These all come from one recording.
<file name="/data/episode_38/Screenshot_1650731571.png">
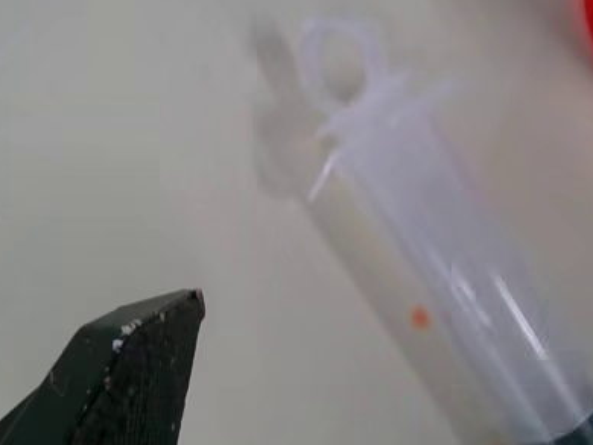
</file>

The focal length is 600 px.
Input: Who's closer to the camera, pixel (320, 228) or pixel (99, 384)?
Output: pixel (99, 384)
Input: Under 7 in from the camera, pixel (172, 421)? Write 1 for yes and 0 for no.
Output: 1
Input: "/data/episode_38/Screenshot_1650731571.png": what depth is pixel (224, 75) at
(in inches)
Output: 6.9 in
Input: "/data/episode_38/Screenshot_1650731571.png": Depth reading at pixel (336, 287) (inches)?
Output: 6.7 in
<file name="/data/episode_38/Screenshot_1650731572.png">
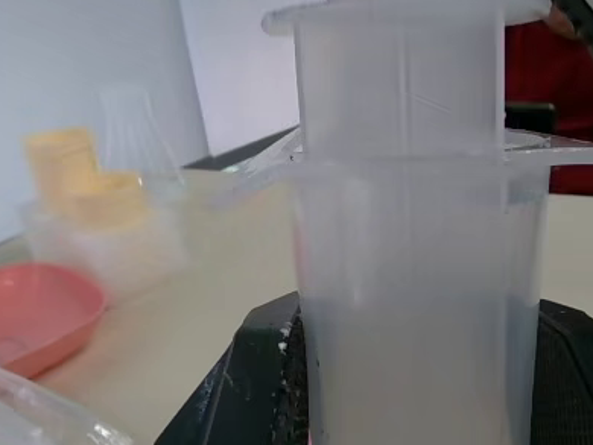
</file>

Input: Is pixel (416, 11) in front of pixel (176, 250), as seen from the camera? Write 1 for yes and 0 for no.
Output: 1
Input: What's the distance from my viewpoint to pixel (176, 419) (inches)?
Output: 2.7 in
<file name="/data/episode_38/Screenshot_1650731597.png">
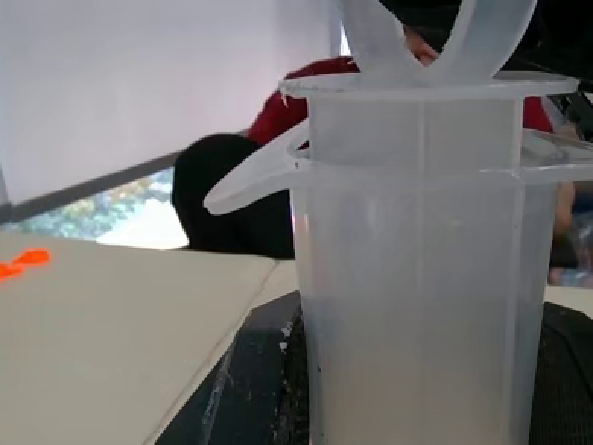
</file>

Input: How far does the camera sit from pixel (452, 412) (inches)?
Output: 3.1 in
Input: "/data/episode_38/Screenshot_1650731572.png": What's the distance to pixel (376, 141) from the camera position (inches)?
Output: 3.0 in
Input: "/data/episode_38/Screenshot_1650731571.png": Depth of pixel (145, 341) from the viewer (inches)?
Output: 3.1 in
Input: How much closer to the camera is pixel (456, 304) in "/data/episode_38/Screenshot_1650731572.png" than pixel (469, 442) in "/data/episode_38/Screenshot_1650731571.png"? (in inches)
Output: 3.6 in
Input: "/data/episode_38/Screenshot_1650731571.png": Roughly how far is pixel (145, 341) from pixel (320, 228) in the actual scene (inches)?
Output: 3.9 in
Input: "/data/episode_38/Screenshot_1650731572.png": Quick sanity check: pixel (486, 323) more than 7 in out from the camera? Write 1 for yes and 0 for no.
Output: 0
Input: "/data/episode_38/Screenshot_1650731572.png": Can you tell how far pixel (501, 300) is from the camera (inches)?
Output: 3.0 in
